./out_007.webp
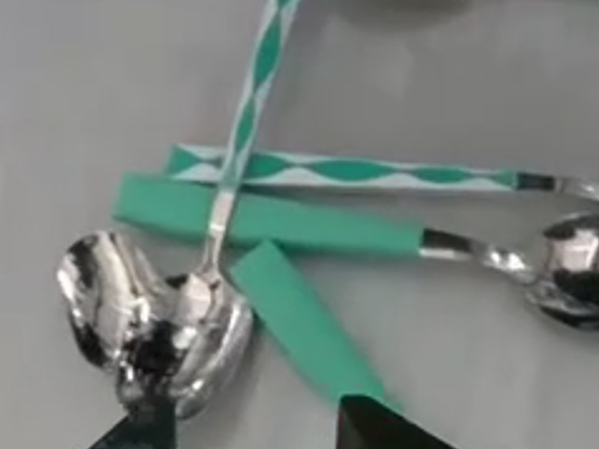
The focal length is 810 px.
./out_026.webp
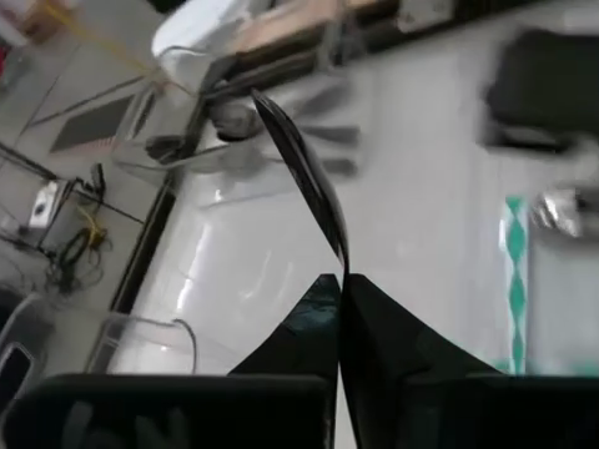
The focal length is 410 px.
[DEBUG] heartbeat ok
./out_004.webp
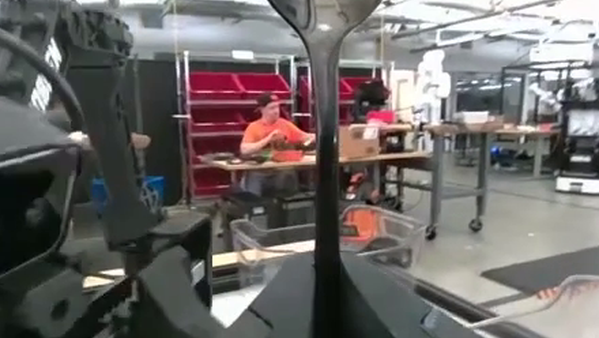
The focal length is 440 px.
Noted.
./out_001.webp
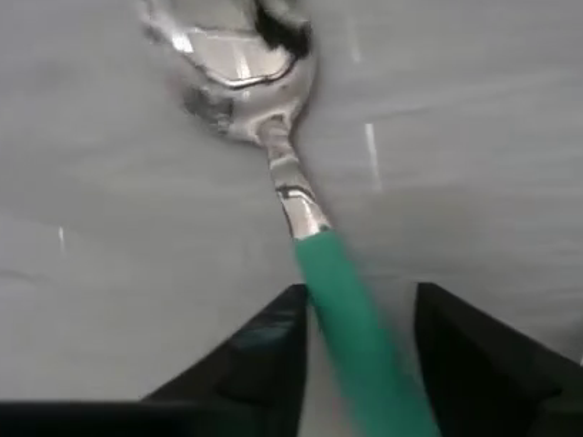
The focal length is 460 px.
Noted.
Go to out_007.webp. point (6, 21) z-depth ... 14.3 inches
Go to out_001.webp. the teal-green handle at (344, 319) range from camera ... 3.8 inches
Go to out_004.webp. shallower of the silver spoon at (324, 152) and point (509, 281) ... the silver spoon at (324, 152)
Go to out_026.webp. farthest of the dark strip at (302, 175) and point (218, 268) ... point (218, 268)
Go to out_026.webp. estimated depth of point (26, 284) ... 100.8 inches
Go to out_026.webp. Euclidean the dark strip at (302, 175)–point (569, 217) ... 7.7 inches
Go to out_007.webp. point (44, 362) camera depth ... 11.2 inches
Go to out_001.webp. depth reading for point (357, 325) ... 3.7 inches
